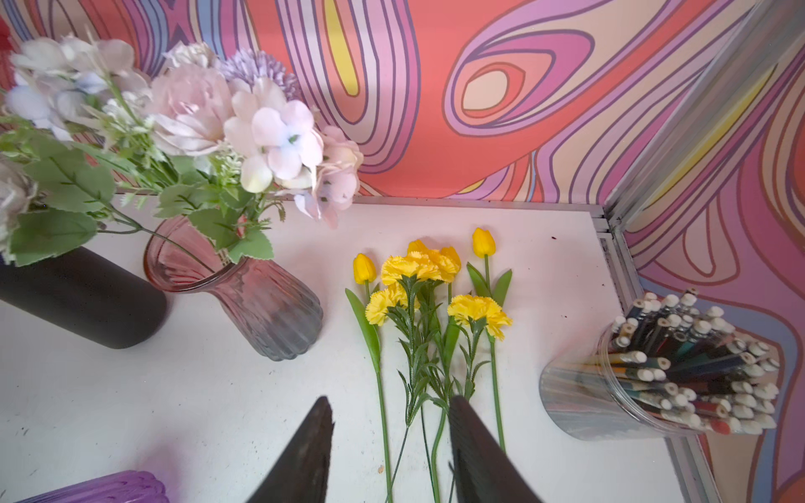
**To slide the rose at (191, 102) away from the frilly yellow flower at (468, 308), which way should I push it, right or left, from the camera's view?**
Left.

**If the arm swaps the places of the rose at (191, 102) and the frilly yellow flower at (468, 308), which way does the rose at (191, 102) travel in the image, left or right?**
Right.

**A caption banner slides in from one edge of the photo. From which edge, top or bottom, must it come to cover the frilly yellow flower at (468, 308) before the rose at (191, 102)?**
Bottom.

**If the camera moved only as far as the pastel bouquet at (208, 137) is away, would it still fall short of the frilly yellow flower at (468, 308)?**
Yes.

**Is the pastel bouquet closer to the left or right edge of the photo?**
Left.

